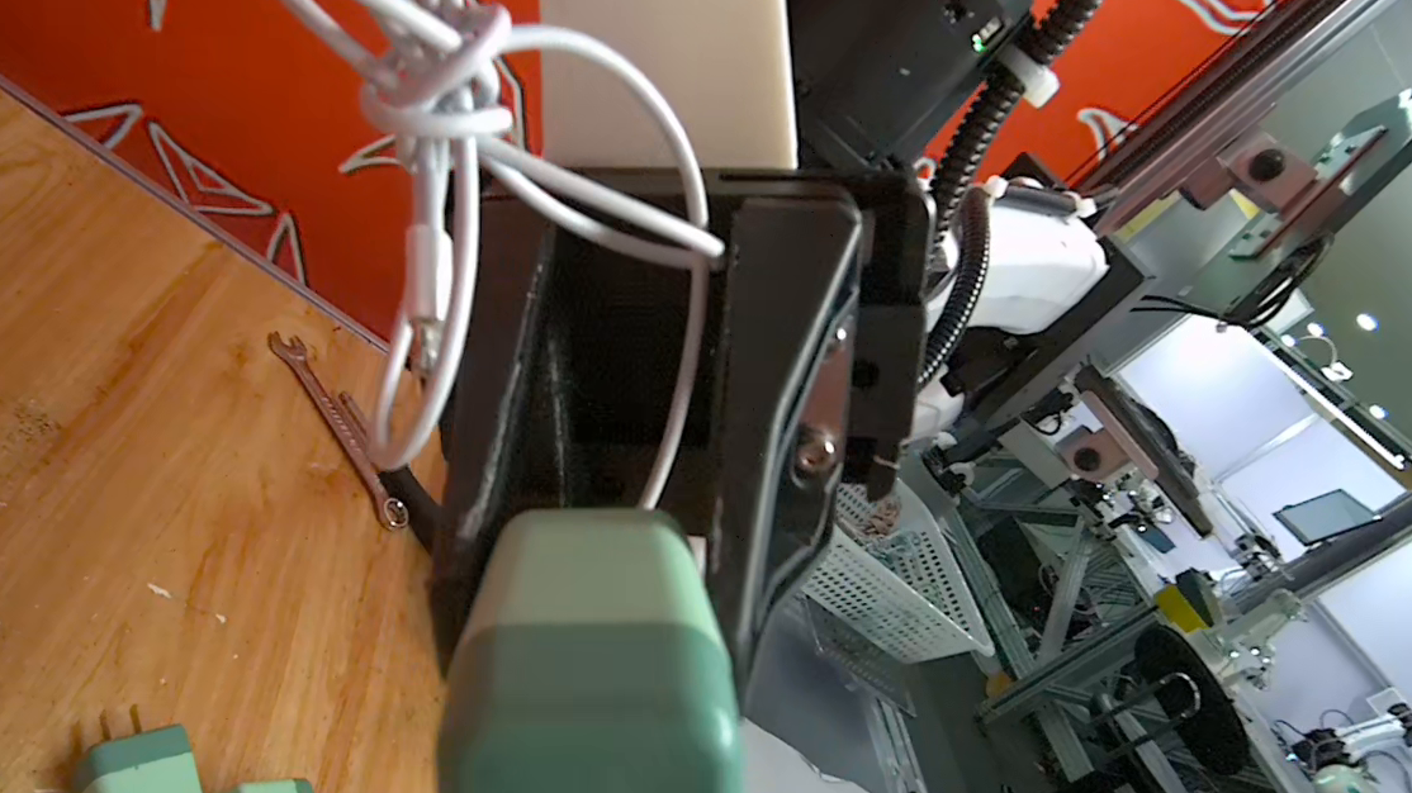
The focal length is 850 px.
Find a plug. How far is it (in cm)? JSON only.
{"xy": [137, 777], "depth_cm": 35.2}
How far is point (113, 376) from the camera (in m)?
0.503
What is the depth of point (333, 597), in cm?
51.6
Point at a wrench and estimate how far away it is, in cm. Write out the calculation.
Position in the image: (289, 350)
Edge pixels: (282, 336), (402, 528)
Span in the image = sqrt((402 - 282)**2 + (528 - 336)**2) = 226 px
True span ~ 16.0 cm
Depth = focal length * true span / span in the image = 850 * 16.0 / 226 = 60.2 cm
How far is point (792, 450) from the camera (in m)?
0.154
